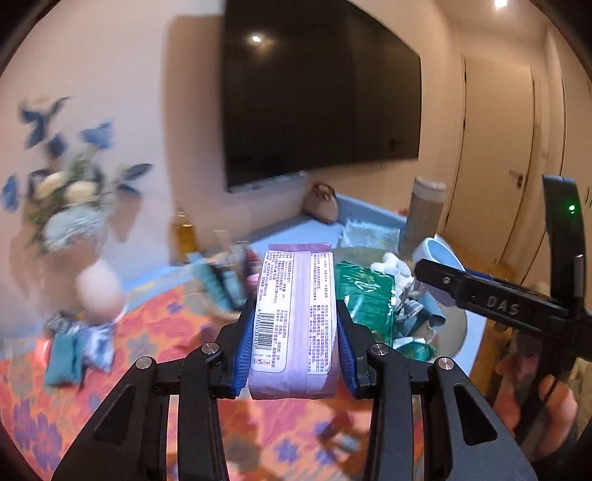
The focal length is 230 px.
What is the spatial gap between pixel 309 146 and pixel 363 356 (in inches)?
19.44

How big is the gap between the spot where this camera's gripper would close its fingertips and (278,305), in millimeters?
26

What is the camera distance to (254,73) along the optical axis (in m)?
0.326

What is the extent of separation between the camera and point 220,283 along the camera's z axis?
230 millimetres

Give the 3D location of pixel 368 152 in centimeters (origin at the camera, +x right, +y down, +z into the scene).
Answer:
(23.5, -29.6, 64.8)

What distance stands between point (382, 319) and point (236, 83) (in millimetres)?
443

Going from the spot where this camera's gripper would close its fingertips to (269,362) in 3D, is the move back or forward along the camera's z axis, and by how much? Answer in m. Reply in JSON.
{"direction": "back", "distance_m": 0.042}

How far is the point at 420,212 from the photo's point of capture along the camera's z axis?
0.386 metres

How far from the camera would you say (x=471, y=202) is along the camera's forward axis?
1.766m

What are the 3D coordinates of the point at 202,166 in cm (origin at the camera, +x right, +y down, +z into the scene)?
(-19.6, -17.3, 43.9)

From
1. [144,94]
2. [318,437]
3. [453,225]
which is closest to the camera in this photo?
[318,437]

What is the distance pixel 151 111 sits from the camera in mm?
310

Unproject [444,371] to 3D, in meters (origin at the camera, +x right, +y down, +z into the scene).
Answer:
(0.053, 0.044, 0.058)

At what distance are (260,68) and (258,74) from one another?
0.013 meters

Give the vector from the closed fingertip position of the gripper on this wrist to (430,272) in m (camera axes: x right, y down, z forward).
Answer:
(0.107, -0.014, 0.024)

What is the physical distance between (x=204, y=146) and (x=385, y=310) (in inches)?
17.89

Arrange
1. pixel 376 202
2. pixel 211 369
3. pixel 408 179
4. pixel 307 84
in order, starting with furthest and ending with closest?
pixel 408 179
pixel 376 202
pixel 307 84
pixel 211 369

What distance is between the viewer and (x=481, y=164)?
5.018ft

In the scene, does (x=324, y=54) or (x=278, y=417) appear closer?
(x=278, y=417)

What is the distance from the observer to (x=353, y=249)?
1.357 ft

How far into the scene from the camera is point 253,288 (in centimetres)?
23.5

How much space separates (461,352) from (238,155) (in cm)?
52.3

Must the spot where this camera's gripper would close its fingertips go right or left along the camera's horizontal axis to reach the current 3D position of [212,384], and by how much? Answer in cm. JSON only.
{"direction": "left", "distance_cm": 2.7}

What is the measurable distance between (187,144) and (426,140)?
53.66 inches

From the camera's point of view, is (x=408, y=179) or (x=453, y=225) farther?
(x=453, y=225)

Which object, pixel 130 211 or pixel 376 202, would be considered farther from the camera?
pixel 376 202

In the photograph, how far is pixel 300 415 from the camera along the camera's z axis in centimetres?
21.3
